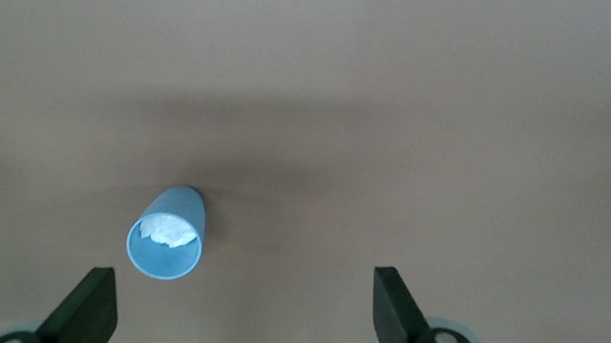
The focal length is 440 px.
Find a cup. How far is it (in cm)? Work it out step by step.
Position in the image: (161, 261)
Edges: (138, 269), (204, 204)
Apparent size = sqrt((204 - 138)^2 + (269 - 204)^2) = 93 px
Physical size ≈ 10.2 cm
Distance from the camera = focal length * physical size / apparent size = 440 * 10.2 / 93 = 48.3 cm
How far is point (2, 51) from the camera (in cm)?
51.1
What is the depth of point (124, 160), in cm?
54.6
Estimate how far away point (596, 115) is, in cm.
54.2
